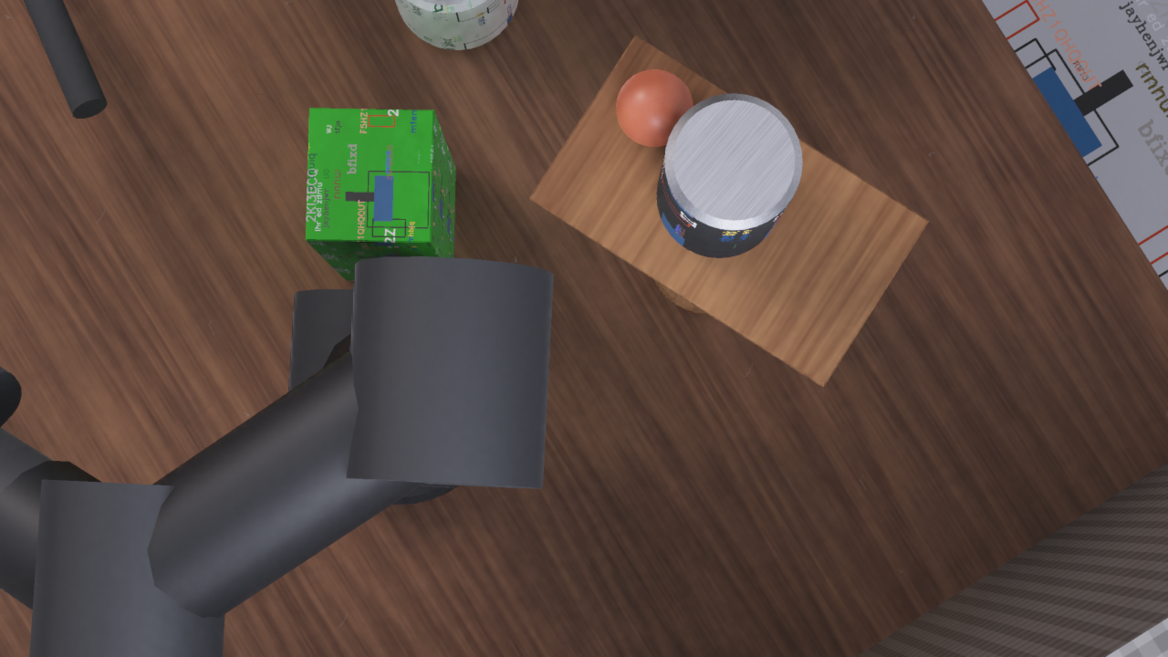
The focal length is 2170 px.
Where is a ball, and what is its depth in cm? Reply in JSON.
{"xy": [651, 106], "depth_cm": 111.8}
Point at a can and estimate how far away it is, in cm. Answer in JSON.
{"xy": [727, 174], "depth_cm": 103.2}
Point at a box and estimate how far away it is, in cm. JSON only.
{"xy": [378, 186], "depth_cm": 116.4}
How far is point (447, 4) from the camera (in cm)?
125.6
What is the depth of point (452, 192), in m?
1.33
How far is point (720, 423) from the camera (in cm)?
135.2
